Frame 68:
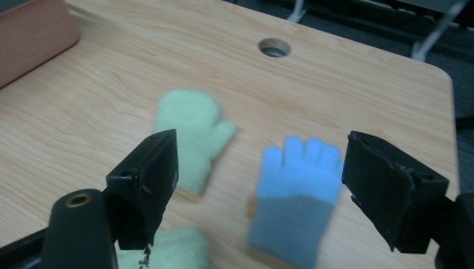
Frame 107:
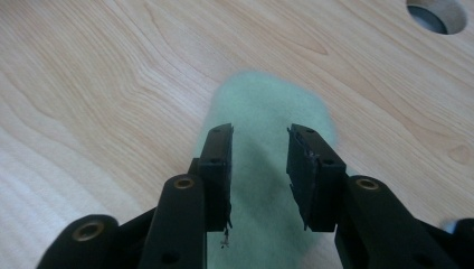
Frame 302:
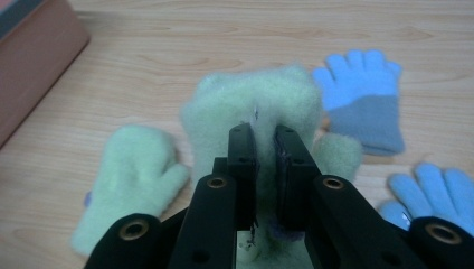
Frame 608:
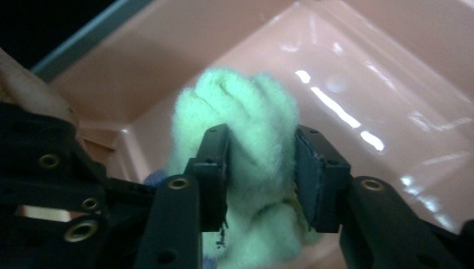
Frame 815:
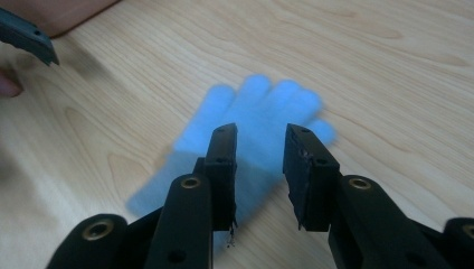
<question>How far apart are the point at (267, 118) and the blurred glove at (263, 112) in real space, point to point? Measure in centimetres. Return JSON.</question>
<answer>{"result_cm": 0.5}</answer>
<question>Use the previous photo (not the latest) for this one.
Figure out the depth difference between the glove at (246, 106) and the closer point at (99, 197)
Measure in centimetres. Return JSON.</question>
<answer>{"result_cm": 2.7}</answer>
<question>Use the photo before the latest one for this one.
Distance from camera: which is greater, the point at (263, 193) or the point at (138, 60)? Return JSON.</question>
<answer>{"result": "point at (138, 60)"}</answer>
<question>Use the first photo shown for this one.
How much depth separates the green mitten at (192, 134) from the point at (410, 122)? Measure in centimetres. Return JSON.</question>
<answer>{"result_cm": 5.3}</answer>
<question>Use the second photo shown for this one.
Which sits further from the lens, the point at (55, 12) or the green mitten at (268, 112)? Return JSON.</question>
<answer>{"result": "point at (55, 12)"}</answer>
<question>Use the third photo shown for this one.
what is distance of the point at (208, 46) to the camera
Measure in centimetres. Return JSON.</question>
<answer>{"result_cm": 31.2}</answer>
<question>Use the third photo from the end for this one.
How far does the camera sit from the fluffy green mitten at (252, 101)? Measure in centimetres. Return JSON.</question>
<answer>{"result_cm": 9.6}</answer>
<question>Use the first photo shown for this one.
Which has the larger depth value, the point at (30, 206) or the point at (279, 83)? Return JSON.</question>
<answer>{"result": "point at (279, 83)"}</answer>
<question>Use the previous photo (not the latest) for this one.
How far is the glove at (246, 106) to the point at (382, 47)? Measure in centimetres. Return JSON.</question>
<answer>{"result_cm": 13.8}</answer>
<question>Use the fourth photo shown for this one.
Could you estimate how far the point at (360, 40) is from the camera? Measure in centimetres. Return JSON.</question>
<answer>{"result_cm": 18.6}</answer>
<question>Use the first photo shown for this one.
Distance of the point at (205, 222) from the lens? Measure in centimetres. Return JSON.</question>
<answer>{"result_cm": 21.3}</answer>
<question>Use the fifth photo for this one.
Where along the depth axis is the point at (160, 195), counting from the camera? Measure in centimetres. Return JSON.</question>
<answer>{"result_cm": 13.6}</answer>
